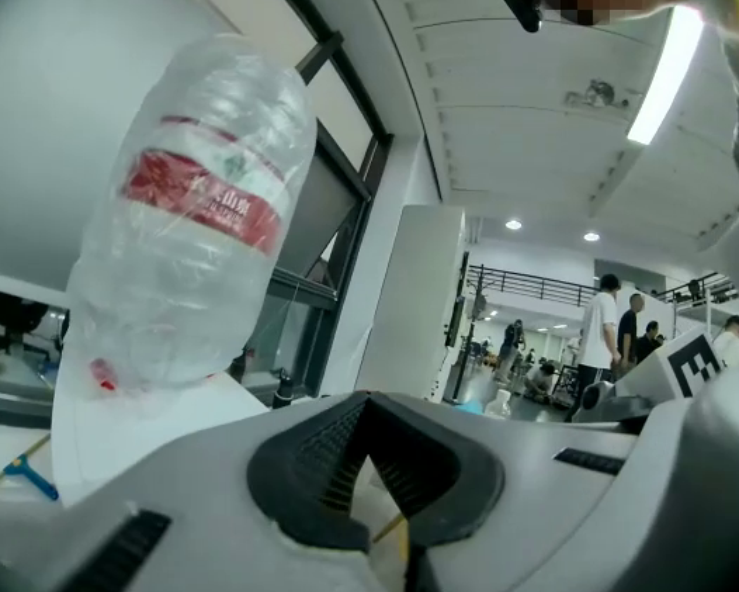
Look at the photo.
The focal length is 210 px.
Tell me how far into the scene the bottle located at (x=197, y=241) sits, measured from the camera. 0.17 m, roughly.
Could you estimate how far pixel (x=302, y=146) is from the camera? It's roughly 0.25 m from the lens.
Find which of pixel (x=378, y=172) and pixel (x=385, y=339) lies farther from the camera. Probably pixel (x=378, y=172).
